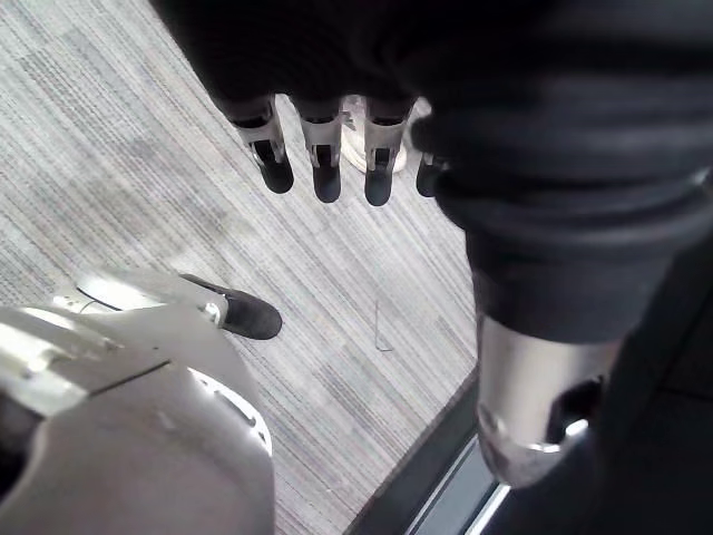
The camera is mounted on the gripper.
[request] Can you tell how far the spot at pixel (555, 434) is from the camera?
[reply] Roughly 0.092 m
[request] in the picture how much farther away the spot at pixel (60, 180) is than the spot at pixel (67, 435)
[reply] Roughly 0.397 m
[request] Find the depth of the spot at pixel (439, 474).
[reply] Roughly 0.596 m
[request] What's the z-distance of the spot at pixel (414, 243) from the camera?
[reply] Roughly 0.726 m
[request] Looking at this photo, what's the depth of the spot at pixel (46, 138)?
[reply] Roughly 0.489 m
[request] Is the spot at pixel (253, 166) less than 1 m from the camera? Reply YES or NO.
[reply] YES
